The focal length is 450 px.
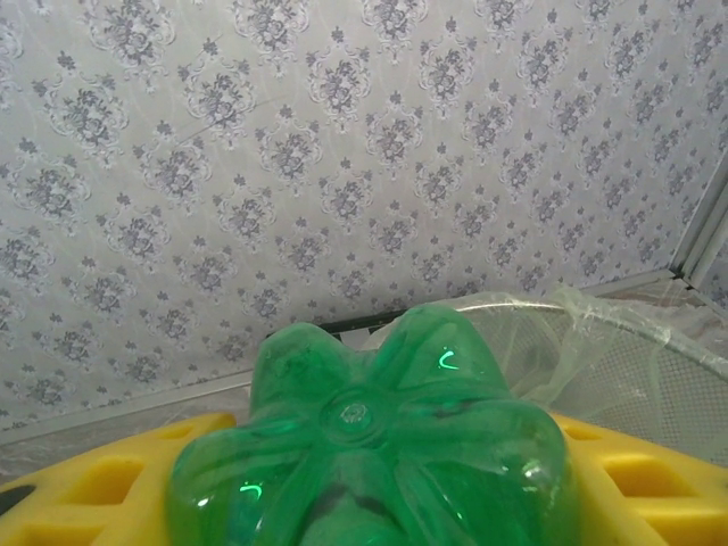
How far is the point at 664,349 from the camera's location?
0.877 ft

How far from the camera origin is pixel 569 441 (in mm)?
74

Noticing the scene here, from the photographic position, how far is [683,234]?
757 millimetres

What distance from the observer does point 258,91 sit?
0.425m

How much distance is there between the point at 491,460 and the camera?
6.2cm

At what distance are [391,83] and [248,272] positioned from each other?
27.2cm

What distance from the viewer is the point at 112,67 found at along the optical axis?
0.378 meters

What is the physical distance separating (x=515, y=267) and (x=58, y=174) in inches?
23.05

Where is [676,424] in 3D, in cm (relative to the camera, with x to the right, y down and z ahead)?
(19.2, 9.5, 27.6)

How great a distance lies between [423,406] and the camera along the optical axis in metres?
0.072

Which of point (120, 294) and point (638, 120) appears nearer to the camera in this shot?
point (120, 294)

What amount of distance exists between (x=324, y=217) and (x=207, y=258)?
0.471ft

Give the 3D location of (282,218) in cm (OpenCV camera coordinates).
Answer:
(-10.0, -6.3, 51.4)

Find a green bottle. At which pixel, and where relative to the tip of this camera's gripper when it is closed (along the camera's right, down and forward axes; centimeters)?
(375, 445), offset (0.0, -0.9, -2.6)

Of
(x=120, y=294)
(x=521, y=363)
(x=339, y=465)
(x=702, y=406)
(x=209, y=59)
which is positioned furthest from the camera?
(x=120, y=294)

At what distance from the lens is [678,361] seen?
264mm

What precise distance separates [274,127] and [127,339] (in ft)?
1.051

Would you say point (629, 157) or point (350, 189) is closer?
point (350, 189)
